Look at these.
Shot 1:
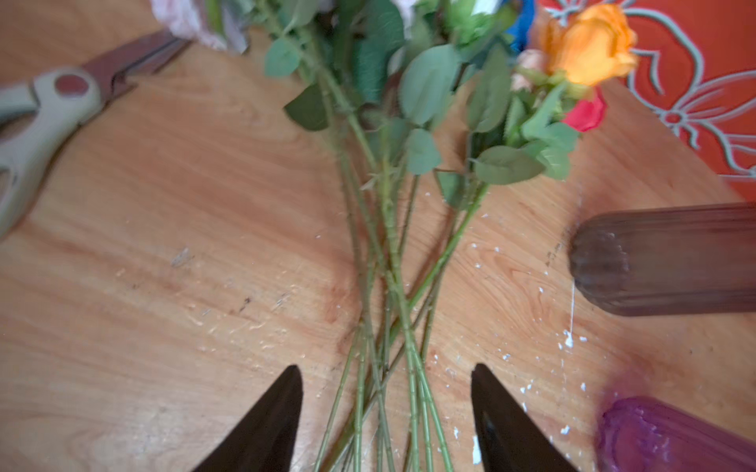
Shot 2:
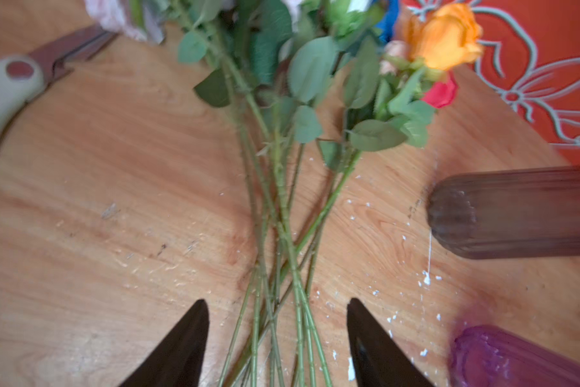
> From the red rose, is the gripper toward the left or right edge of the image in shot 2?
left
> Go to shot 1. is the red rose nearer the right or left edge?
right
